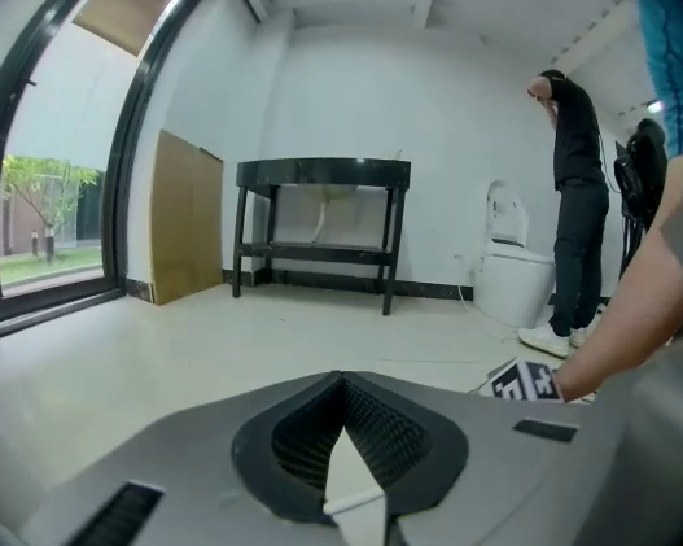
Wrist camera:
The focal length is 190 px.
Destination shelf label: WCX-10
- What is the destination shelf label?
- WCX-10
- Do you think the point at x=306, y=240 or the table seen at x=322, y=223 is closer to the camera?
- the table seen at x=322, y=223
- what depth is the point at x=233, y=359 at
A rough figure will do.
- 0.6m
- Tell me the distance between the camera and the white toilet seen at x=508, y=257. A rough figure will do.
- 1.0m
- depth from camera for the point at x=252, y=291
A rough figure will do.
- 1.4m
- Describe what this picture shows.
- A wide-angle view from a gripper shows a white-walled room with a black stand, a white toilet, a person in dark clothes near the wall, someone's arm at the right, and a large window or glass door on the left.
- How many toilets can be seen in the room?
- There is one toilet.
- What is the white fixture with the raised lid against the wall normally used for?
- It is a toilet, used for relieving oneself and flushing the waste away.
